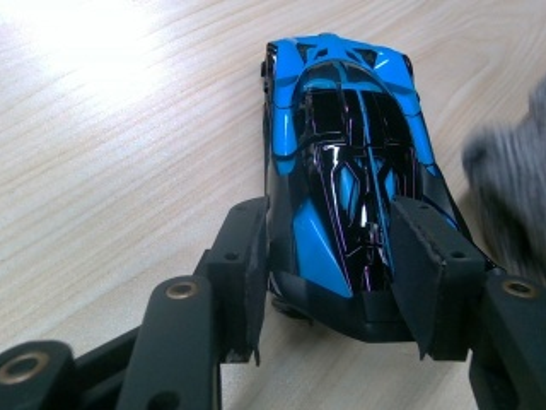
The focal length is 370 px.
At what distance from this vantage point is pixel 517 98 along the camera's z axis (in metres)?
0.195

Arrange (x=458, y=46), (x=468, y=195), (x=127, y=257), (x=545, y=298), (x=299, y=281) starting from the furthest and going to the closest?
(x=458, y=46), (x=468, y=195), (x=127, y=257), (x=299, y=281), (x=545, y=298)

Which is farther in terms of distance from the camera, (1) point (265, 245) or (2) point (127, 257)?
(2) point (127, 257)

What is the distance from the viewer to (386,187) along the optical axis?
102 mm

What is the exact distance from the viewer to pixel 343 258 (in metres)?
0.093

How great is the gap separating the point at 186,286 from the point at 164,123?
0.376 ft

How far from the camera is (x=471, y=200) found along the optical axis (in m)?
0.156

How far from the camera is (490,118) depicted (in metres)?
0.185

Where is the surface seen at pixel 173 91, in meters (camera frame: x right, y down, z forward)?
(-0.047, -0.054, 0.179)

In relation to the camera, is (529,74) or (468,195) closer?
(468,195)

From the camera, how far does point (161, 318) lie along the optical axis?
2.47 inches

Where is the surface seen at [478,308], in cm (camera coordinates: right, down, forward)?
(3.9, 1.9, 6.7)

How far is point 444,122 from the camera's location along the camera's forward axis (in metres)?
0.181

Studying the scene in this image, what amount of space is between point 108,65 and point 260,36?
8.1cm

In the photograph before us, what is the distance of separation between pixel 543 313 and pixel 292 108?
0.095m

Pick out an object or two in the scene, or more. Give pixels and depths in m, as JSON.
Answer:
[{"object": "wooden table", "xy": [86, 171], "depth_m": 0.153}]

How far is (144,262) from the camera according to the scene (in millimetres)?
134

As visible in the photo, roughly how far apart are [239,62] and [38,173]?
0.107 meters
